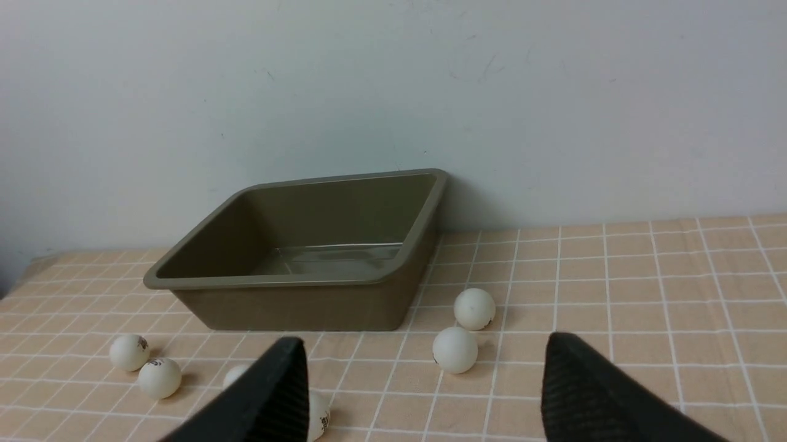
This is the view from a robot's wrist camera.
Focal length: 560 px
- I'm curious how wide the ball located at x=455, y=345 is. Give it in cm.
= 3.9
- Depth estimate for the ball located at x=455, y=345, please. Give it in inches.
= 18.7
